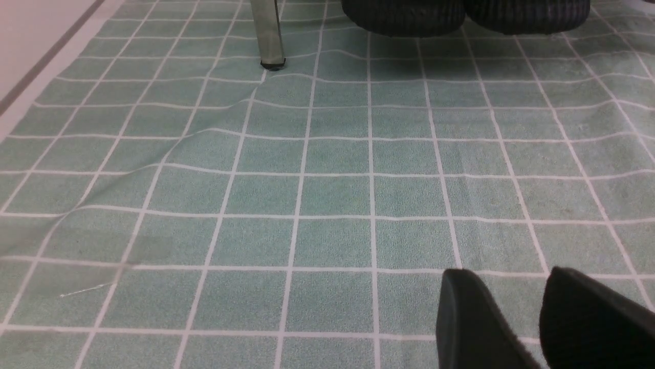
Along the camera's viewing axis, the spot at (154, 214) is 30 centimetres out.
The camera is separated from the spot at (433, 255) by 28 centimetres.
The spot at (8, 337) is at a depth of 24 centimetres.
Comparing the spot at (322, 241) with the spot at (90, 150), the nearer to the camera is the spot at (322, 241).
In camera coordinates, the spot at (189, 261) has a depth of 27 centimetres.
